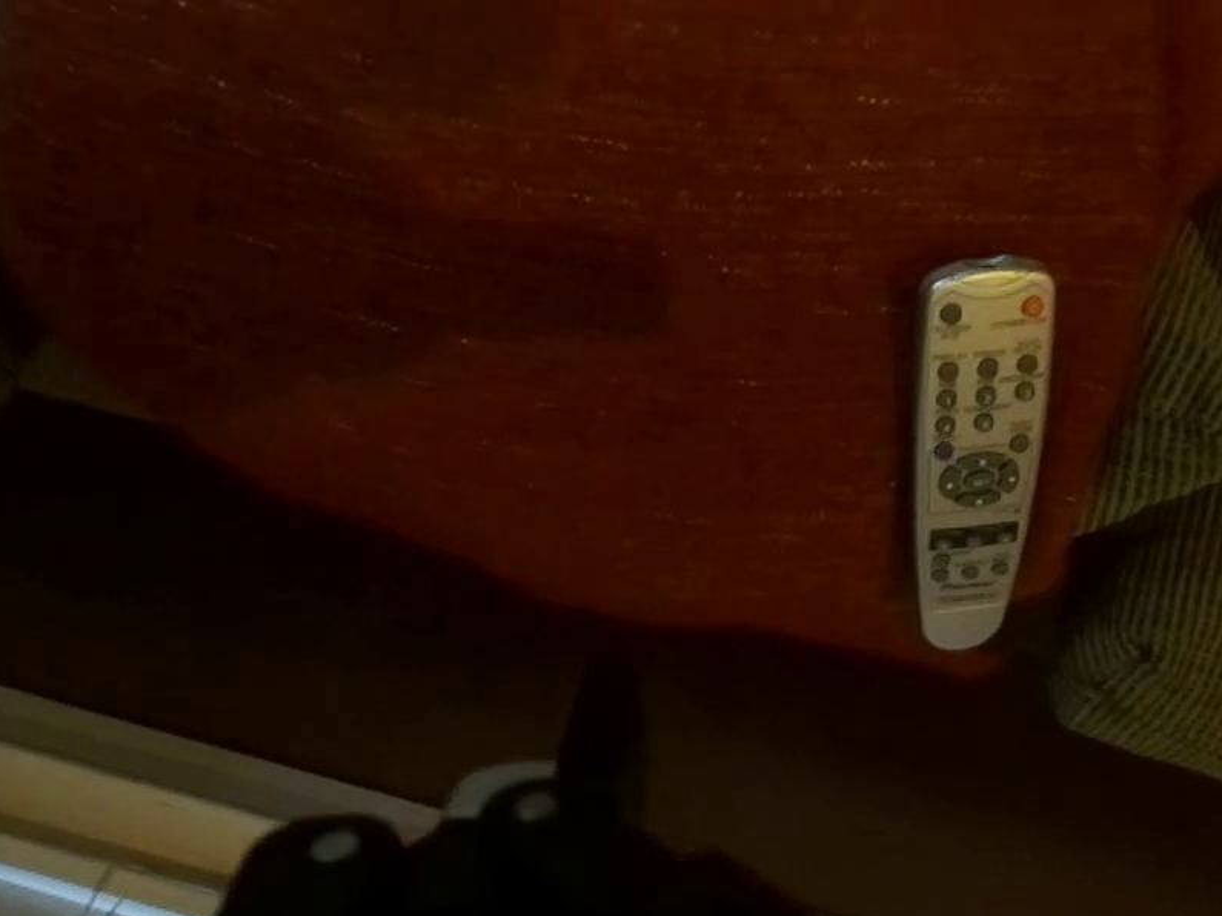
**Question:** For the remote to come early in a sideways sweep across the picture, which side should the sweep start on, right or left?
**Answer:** right

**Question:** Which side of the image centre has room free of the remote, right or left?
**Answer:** left

